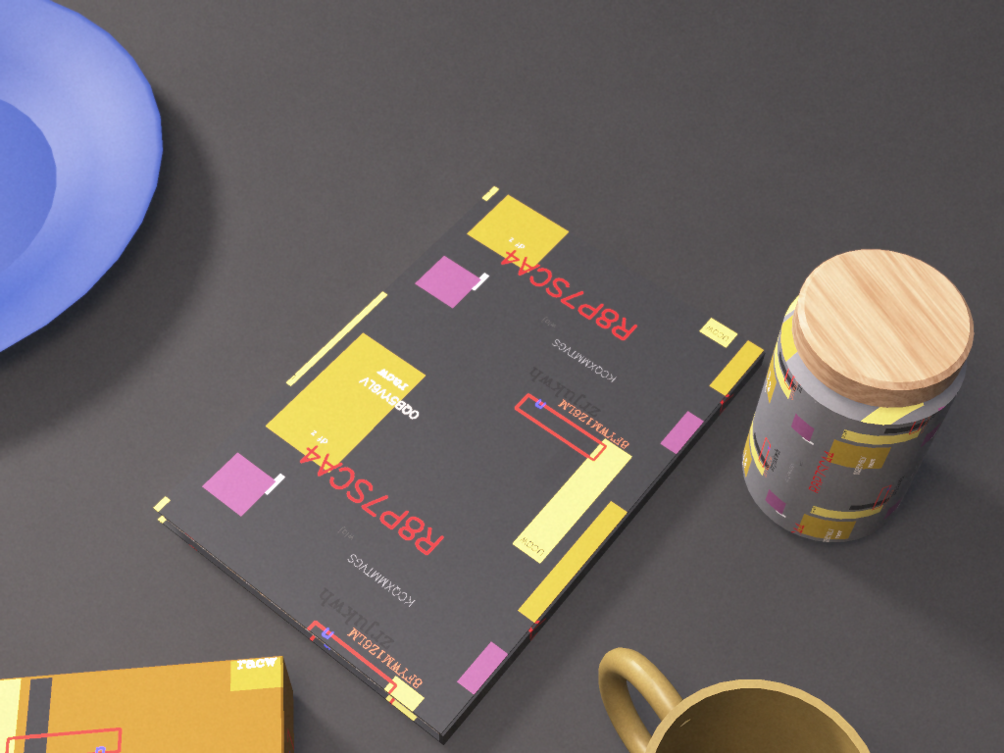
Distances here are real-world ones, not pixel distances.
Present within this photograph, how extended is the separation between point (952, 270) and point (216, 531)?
0.357m

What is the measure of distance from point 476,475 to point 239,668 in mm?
130

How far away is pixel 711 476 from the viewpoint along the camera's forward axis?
23.49 inches

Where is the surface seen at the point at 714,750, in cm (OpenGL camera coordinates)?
(7.5, -13.2, -49.7)

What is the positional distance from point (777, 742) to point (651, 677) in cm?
5.5

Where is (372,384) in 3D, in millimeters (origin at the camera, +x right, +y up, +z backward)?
(-56, -4, -607)

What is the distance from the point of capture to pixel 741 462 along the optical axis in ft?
1.972

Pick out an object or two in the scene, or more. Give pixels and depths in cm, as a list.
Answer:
- book (461,456): 58.8 cm

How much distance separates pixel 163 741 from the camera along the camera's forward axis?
19.35 inches

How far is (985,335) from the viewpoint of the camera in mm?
640

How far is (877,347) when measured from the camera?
0.493 metres

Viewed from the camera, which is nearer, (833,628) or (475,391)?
(833,628)

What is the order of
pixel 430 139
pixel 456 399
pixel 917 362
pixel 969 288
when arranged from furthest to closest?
1. pixel 430 139
2. pixel 969 288
3. pixel 456 399
4. pixel 917 362

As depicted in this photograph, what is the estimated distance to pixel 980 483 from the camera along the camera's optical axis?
23.50 inches

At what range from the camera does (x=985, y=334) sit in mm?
641

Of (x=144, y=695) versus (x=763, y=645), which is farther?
(x=763, y=645)

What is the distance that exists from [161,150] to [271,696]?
0.284 m

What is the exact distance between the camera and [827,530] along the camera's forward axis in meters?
0.566
